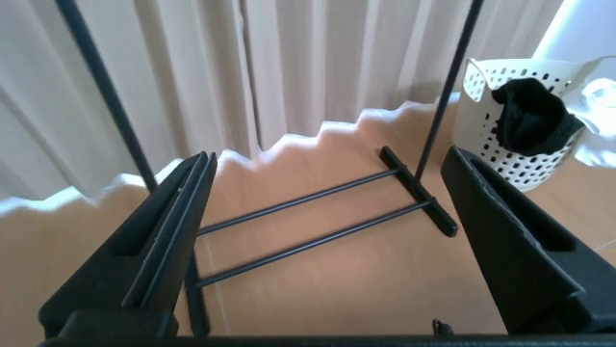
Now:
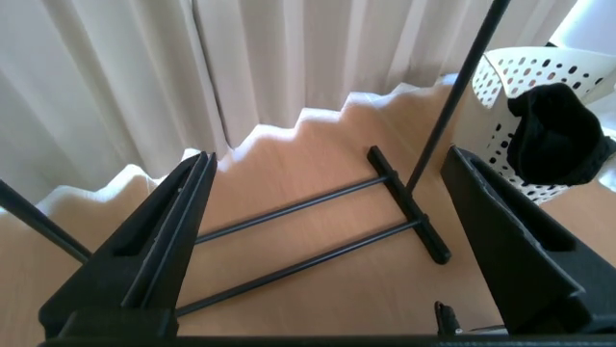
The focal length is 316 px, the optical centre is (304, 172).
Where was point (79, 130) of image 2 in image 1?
[146, 128]
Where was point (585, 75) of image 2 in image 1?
[556, 80]
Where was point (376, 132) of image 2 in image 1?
[387, 138]
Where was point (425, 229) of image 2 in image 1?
[434, 208]
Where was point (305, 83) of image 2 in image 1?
[325, 96]
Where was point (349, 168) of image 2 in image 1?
[365, 165]
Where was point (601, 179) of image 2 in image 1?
[576, 155]
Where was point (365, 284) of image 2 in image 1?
[384, 253]
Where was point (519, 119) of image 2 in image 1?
[502, 106]
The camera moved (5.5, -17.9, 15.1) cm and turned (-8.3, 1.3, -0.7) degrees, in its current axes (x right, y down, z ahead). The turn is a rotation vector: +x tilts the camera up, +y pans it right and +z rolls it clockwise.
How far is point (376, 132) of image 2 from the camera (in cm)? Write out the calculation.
In image 1: (387, 138)
Lens distortion: small
Without the rotation = (387, 138) rotated by (8.3, -1.3, 0.7) degrees = (382, 92)
Parallax in y = 92 − 132 = -40 px
Pixels from centre = 92 − 172 = -80 px
Depth = (focal length × move down − pixels from centre × move ahead) ÷ parallax = (316 × (-17.9) − (-80) × 15.1) ÷ (-40) = (-5656.4 − (-1208)) ÷ (-40) = -4448.4 ÷ (-40) = 111.2 cm
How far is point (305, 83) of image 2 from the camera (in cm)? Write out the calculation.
In image 1: (325, 96)
Lens distortion: small
Without the rotation = (325, 96) rotated by (8.3, -1.3, 0.7) degrees = (320, 46)
Parallax in y = 46 − 83 = -37 px
Pixels from centre = 46 − 172 = -126 px
Depth = (focal length × move down − pixels from centre × move ahead) ÷ parallax = (316 × (-17.9) − (-126) × 15.1) ÷ (-37) = (-5656.4 − (-1902.6)) ÷ (-37) = -3753.8 ÷ (-37) = 101.5 cm
